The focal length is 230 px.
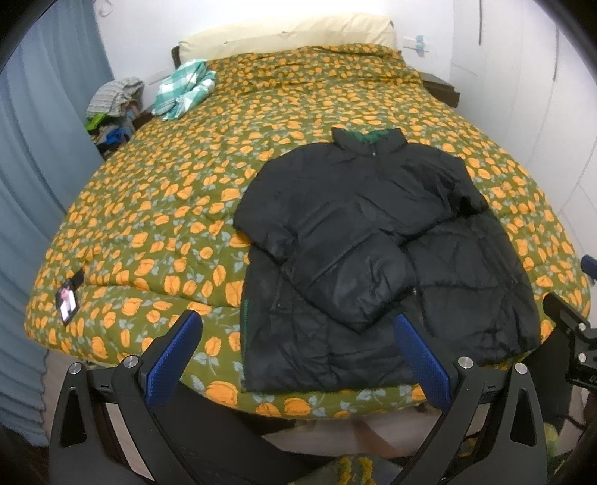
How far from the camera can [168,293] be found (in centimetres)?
39.1

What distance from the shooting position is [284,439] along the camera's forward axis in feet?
1.740

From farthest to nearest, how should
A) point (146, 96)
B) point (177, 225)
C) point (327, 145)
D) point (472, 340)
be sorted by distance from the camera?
point (146, 96) > point (327, 145) > point (177, 225) > point (472, 340)

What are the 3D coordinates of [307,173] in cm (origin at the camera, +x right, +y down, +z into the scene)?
(2.6, -17.1, 51.6)

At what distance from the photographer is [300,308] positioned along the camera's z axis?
327mm

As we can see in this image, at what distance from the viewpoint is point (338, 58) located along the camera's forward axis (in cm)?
112.6

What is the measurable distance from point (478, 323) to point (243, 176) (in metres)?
0.594

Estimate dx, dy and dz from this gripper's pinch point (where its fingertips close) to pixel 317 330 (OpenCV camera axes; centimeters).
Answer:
(2.9, 7.8, 16.6)

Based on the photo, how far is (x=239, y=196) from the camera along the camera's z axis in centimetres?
52.1

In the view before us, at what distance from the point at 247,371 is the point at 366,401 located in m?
0.163

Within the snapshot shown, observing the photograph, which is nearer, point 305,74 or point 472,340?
point 472,340

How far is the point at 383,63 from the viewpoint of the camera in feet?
3.522

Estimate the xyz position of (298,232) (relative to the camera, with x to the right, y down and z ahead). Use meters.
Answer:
(0.003, -0.024, 0.380)

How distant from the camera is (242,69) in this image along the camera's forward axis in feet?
3.819

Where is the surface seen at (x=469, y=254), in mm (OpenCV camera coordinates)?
(304, 14, 321)

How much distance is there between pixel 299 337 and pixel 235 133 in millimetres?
732

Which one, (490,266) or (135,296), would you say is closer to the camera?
(490,266)

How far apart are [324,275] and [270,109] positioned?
2.904 feet

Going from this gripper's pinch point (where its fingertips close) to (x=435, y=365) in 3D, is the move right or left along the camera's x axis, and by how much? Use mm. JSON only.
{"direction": "right", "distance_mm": 53}

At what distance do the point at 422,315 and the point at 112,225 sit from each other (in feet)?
2.636

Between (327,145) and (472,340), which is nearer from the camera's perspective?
(472,340)

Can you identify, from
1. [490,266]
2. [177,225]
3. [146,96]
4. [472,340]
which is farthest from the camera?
[146,96]

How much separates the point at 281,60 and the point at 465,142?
4.040 ft

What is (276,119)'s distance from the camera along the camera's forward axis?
803 millimetres

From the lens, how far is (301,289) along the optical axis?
33.4cm

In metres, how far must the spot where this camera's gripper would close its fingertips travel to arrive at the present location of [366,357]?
0.182

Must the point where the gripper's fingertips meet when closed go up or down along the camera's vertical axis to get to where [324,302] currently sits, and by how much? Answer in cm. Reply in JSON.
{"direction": "down", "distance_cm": 3.9}
